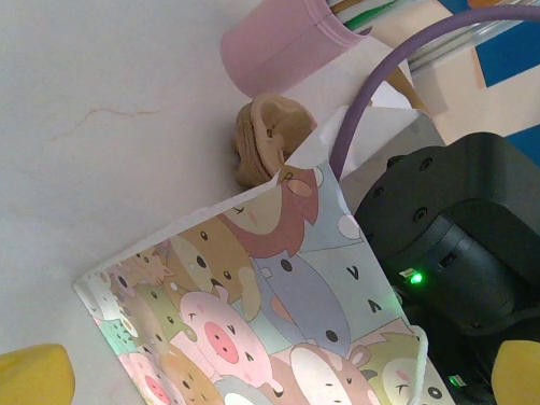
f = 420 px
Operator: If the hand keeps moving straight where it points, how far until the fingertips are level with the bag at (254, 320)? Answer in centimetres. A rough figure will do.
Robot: 9
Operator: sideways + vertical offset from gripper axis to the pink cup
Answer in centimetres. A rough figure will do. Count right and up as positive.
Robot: [1, 4]
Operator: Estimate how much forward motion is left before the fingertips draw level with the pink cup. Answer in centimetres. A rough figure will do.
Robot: 42
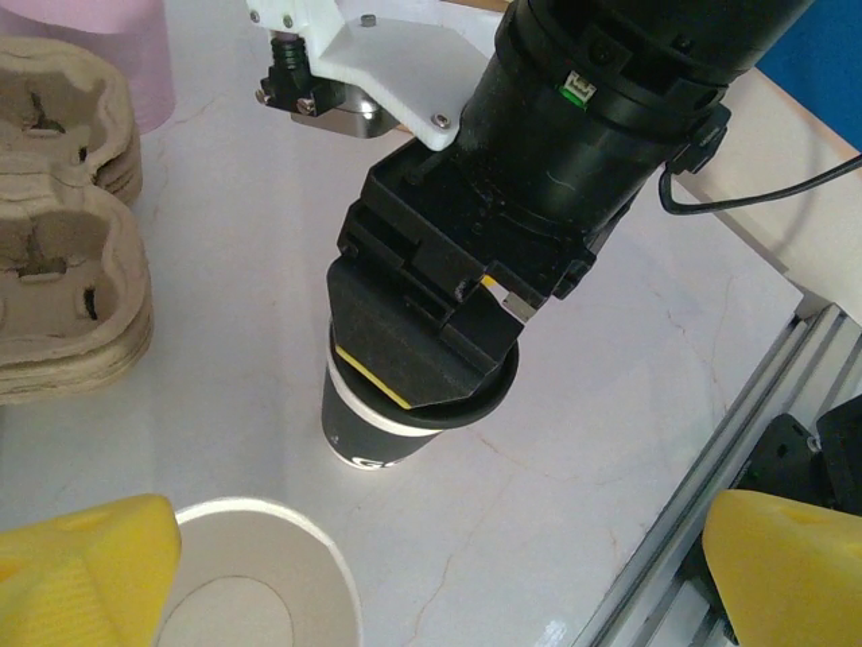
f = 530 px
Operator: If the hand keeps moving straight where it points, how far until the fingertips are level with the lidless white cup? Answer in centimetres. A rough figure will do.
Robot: 11
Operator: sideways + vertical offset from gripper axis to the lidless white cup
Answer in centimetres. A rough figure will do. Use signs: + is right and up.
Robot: [-9, -15]
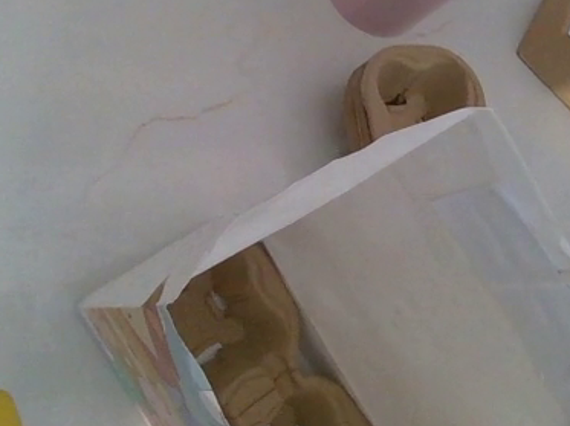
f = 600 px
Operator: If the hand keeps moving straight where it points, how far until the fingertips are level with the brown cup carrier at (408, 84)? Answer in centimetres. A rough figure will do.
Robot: 37
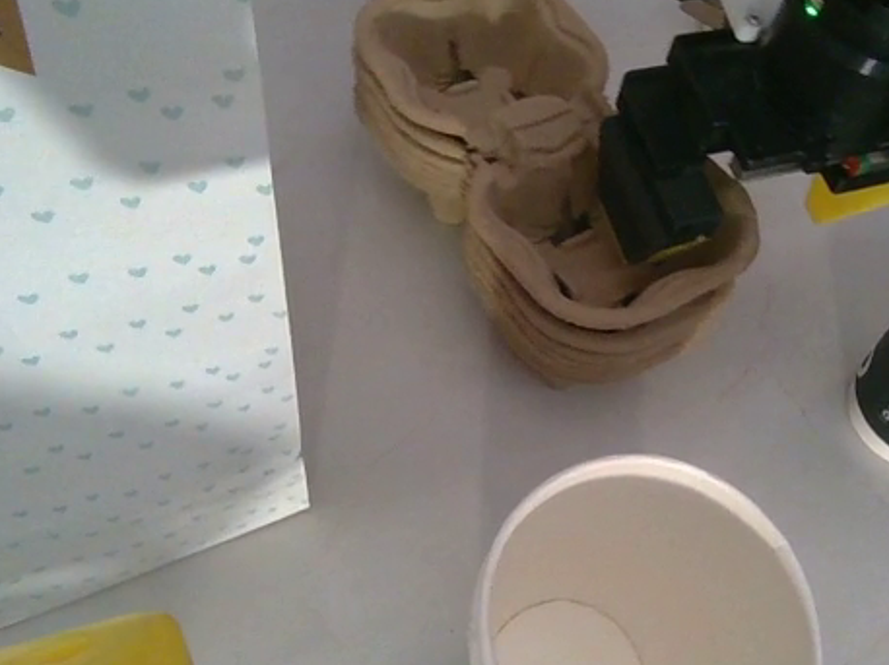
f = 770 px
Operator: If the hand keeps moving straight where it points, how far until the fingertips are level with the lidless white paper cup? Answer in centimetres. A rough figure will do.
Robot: 13
